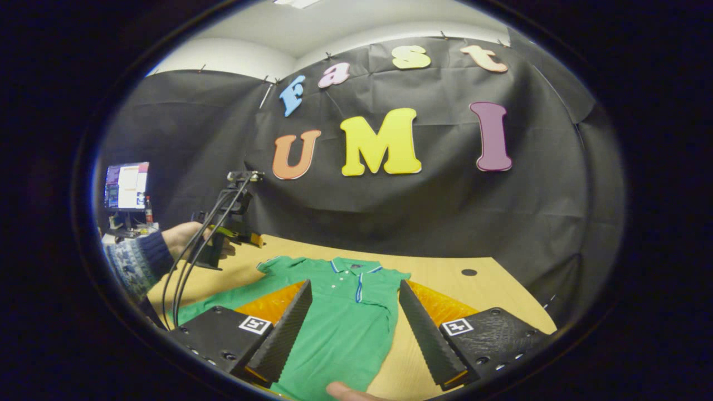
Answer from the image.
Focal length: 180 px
What's the depth of the spot at pixel (474, 110) in this frame?
=> roughly 48.3 centimetres
For my depth test, please say which of the spot at pixel (268, 96) and the spot at pixel (443, 178) is the farther object.
=> the spot at pixel (268, 96)
Work out how far the spot at pixel (471, 243) is from the camera's viewpoint.
=> roughly 59.0 centimetres
From where the camera stands, is the spot at pixel (466, 138) or the spot at pixel (229, 284) closer?
=> the spot at pixel (229, 284)
